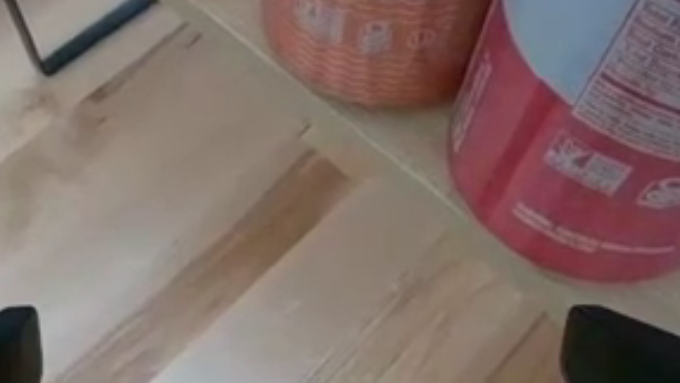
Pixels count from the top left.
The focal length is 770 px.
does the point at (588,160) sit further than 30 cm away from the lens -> Nope.
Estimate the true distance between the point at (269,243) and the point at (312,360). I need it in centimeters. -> 5.5 cm.
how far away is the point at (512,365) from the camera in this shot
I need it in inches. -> 12.6 in.
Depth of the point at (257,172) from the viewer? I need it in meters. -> 0.352 m.
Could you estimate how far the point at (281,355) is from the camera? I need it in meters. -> 0.313 m.
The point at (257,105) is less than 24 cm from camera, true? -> Nope.
